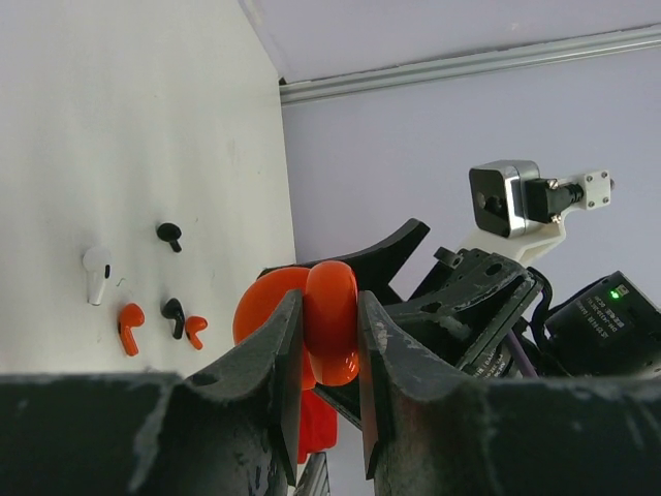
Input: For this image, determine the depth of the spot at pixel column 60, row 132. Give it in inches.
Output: 8 in
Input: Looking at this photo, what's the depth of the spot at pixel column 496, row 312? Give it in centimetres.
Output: 18 cm
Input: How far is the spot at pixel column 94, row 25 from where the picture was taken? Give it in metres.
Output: 0.25 m
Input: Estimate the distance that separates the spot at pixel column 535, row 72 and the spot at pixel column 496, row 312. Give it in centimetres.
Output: 77 cm
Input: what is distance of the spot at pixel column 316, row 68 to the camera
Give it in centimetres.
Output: 78 cm
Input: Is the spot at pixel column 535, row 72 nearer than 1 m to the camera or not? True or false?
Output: true
